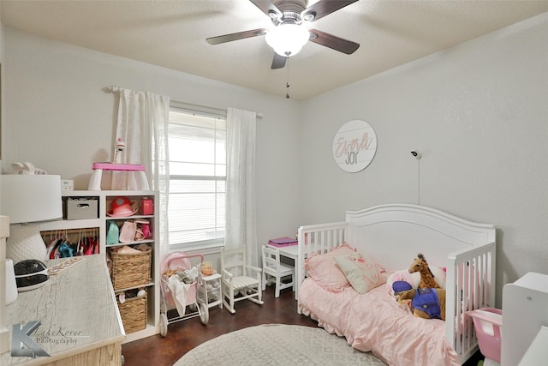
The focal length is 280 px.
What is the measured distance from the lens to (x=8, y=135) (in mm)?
2178

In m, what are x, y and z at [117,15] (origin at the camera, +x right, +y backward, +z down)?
(-1.10, -1.99, -1.18)

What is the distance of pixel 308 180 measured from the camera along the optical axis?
3900mm

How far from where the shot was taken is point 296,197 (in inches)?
157

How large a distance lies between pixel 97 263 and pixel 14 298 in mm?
572

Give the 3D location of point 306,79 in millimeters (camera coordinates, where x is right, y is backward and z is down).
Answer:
(371, -3176, -1164)

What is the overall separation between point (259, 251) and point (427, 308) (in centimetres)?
207

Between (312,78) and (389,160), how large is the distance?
1.23 m

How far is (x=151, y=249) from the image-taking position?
8.32 feet

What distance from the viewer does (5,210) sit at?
4.20ft

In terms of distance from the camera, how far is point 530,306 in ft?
4.51

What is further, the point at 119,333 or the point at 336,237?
the point at 336,237

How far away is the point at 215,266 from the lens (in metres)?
3.24

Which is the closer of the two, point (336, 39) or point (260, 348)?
point (336, 39)

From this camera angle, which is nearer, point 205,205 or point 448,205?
point 448,205

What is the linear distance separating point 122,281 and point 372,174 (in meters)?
2.63

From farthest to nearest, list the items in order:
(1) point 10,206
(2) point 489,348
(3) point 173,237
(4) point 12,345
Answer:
(3) point 173,237 → (2) point 489,348 → (1) point 10,206 → (4) point 12,345

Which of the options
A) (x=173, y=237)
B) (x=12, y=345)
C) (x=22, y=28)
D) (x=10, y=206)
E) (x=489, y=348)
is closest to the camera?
(x=12, y=345)

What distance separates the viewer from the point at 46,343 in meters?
0.83

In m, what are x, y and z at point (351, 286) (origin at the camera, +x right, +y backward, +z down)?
(0.69, -2.53, 0.93)

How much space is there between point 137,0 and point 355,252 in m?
2.78

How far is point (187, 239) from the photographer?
3082 millimetres

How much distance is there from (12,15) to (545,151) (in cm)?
387
